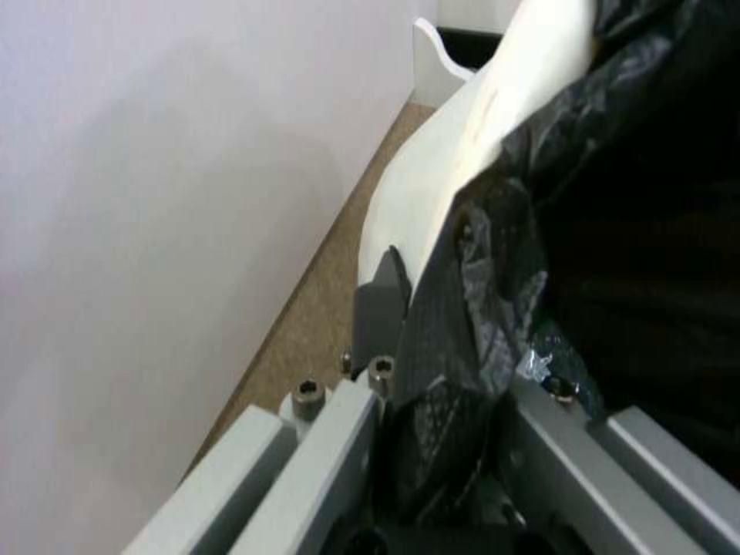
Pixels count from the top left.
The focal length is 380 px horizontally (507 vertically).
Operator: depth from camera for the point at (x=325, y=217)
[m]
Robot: 0.492 metres
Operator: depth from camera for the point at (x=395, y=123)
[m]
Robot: 0.643 metres
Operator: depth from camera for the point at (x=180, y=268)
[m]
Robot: 0.307 metres
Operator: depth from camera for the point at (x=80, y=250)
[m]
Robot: 0.236 metres
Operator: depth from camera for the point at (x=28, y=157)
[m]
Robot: 0.203 metres
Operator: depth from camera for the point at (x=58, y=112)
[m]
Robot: 0.212 metres
